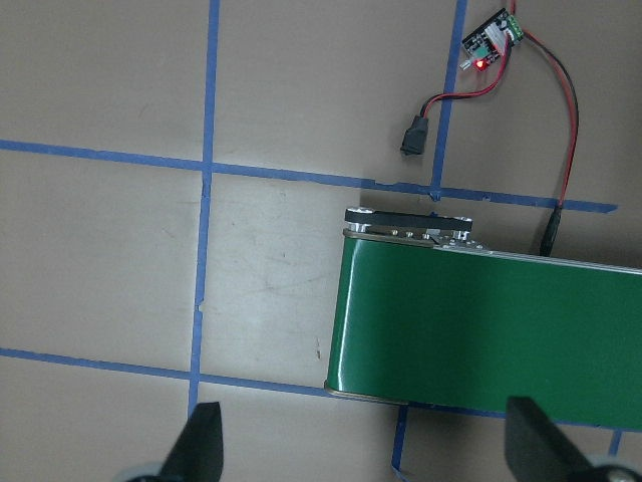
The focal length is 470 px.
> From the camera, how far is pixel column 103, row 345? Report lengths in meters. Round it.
It's roughly 0.53 m from the lens.
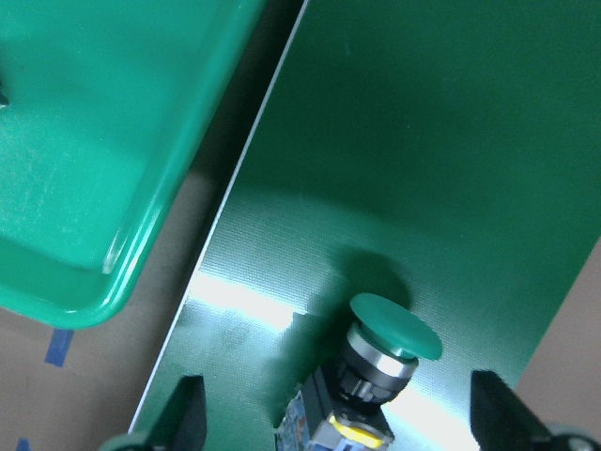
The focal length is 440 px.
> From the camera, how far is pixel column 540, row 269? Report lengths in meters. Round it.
It's roughly 0.19 m from the lens.
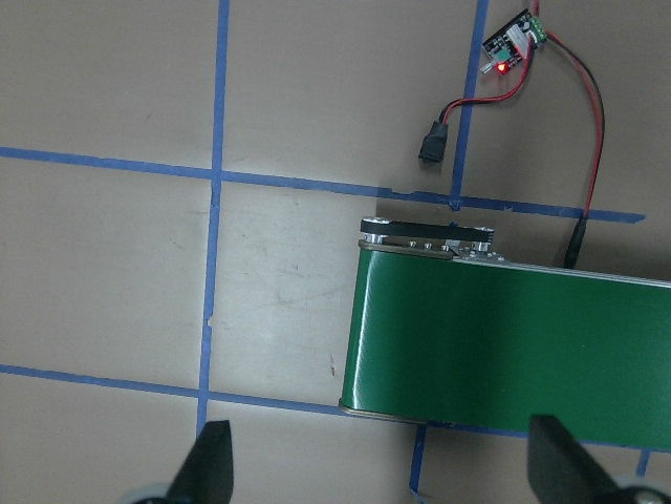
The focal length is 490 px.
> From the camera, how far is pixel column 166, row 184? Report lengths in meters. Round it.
It's roughly 0.49 m from the lens.
